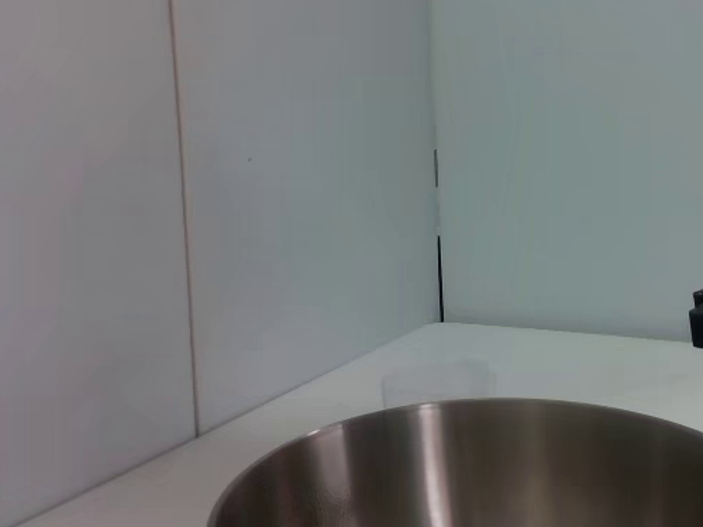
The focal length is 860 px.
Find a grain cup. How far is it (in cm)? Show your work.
Pixel: (437, 388)
Endpoints: (382, 389), (495, 375)
Span in pixels = sqrt((495 - 382)^2 + (389 - 375)^2) = 114 px
Real span: about 10.6 cm
Depth = focal length * real span / span in pixels = 860 * 10.6 / 114 = 80.0 cm
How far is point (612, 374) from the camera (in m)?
0.77
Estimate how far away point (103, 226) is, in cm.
58.6
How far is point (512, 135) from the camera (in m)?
0.98
